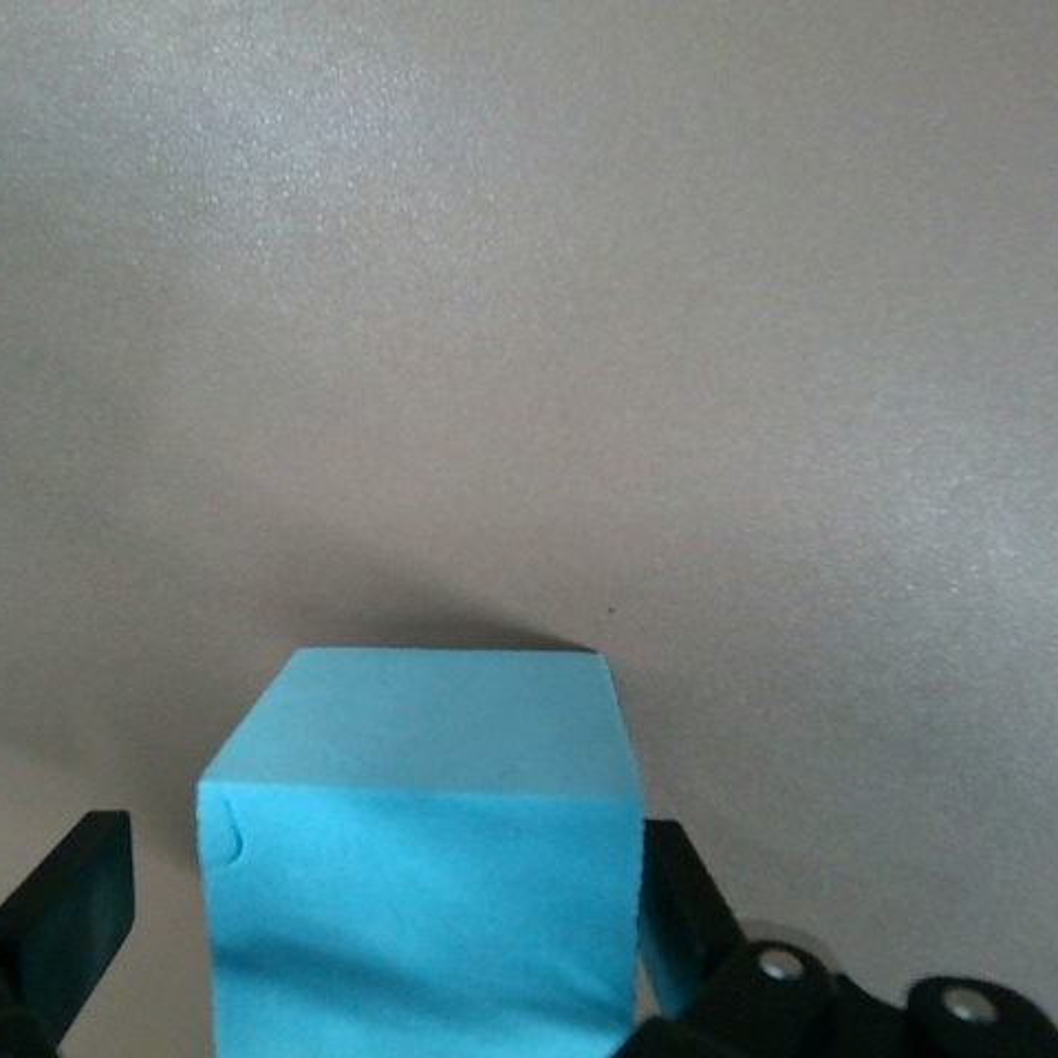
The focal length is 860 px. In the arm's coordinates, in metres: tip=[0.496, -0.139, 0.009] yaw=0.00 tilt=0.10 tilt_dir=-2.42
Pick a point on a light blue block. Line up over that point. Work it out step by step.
Light blue block: at (419, 816)
Where the gripper would land: (385, 861)
Offset right in the image ≈ 0.012 m
Offset up in the image ≈ 0.032 m
Image right, in the arm's axes = (cos(yaw), sin(yaw)) = (cos(0.00), sin(0.00)) = (1.000, 0.000)
Image up, in the arm's axes = (-sin(yaw), cos(yaw)) = (0.000, 1.000)
Move = offset right · image right + offset up · image up = 0.012 · (1.000, 0.000) + 0.032 · (0.000, 1.000) = (0.012, 0.032) m
New position = tip + move = (0.496, -0.139) + (0.012, 0.032) = (0.508, -0.107) m
Length of the move = √(0.012² + 0.032²) = 0.034 m
Lined up already (within 0.02 m)? 0.034 ≥ 0.02, so no
